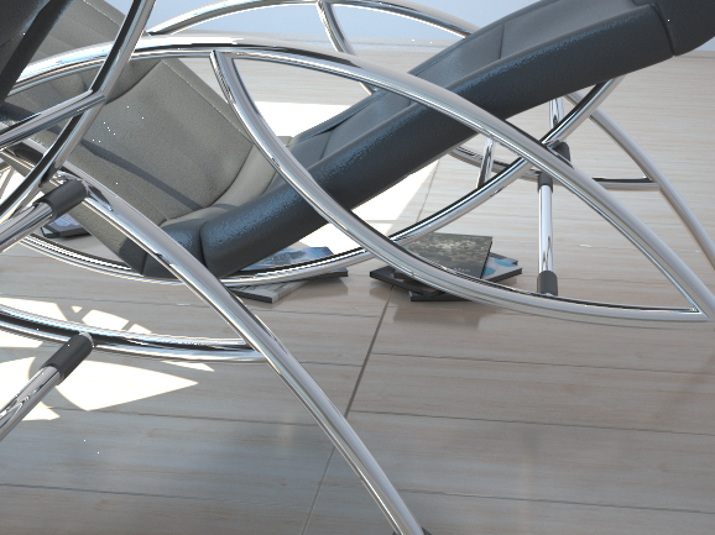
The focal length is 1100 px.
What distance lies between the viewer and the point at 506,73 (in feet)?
4.95

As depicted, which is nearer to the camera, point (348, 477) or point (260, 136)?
point (260, 136)

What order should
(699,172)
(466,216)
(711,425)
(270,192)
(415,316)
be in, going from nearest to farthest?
1. (270,192)
2. (711,425)
3. (415,316)
4. (466,216)
5. (699,172)

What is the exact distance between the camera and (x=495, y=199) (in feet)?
10.5

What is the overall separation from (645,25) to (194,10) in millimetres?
1121

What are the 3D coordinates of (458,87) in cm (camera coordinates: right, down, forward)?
(14, -26, 154)

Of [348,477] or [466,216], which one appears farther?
[466,216]

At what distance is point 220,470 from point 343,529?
0.26m

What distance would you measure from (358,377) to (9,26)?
1177 mm

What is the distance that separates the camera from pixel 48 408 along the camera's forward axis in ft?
6.35

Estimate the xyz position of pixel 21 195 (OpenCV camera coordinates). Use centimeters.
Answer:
(-40, -9, 133)

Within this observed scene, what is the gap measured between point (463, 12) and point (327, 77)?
136cm

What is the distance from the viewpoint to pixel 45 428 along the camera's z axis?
187 cm

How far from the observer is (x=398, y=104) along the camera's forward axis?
2056 millimetres

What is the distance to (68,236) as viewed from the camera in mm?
2841

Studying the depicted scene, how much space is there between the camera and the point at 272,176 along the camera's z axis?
212cm

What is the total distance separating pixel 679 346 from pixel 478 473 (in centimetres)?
68

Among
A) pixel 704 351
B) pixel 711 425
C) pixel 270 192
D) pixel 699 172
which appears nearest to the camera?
pixel 270 192

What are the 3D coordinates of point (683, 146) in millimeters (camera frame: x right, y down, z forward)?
(1185, -440, 3902)

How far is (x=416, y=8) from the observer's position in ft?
7.22

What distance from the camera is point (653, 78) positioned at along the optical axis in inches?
210

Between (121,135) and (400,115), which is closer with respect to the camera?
(400,115)

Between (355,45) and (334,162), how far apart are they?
15.7 ft
